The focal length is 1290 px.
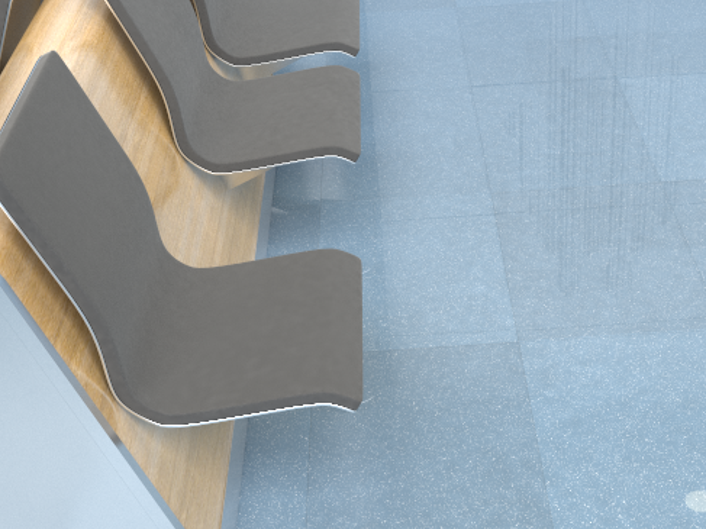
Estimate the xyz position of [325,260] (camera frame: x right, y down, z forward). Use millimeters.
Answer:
(-56, -9, 2667)

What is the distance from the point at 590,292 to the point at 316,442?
0.85m

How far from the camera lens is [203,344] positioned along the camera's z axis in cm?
249

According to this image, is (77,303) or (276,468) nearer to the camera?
(77,303)

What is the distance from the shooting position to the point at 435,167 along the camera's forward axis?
385 cm

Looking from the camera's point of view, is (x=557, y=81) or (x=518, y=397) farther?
(x=557, y=81)

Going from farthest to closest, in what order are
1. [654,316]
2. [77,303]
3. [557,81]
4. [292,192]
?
1. [557,81]
2. [292,192]
3. [654,316]
4. [77,303]

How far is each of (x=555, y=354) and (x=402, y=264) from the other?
56 centimetres

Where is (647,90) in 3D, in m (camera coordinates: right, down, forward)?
(0.97, -0.57, 4.20)

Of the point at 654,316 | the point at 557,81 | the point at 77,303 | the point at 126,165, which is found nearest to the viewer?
the point at 77,303

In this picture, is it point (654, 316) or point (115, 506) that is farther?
point (654, 316)

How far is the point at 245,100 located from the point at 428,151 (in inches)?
28.7

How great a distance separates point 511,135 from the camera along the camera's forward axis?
3989mm

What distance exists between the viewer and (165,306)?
2.57 m

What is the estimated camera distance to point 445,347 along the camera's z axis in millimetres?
3072

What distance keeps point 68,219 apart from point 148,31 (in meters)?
0.91

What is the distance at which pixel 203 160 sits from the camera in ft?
10.3

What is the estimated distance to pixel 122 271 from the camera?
2365mm

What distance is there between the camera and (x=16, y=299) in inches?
82.6

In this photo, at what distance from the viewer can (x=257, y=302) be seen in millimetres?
2582

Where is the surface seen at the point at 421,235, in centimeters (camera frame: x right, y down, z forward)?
(19, -8, 352)

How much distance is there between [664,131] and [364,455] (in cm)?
171

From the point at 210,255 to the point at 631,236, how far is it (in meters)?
1.14
